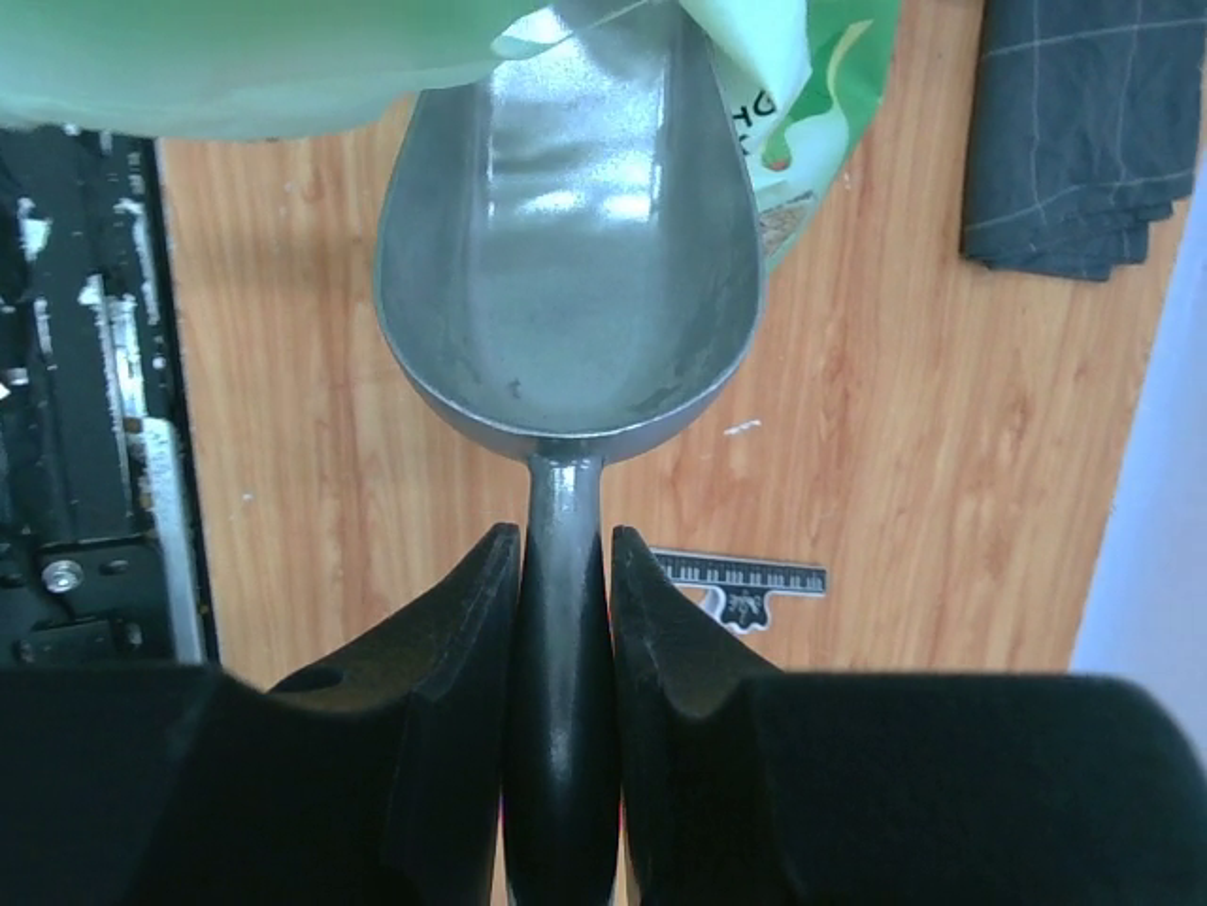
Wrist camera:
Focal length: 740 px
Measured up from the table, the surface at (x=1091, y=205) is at 0.017 m.
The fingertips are 0.226 m off the table.
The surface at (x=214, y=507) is 0.000 m above the table.
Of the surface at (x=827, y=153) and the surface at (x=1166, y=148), the surface at (x=1166, y=148) is lower.
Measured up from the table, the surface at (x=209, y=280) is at 0.000 m.
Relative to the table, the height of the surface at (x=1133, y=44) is 0.026 m.
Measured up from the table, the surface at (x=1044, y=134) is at 0.025 m.
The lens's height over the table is 0.352 m.
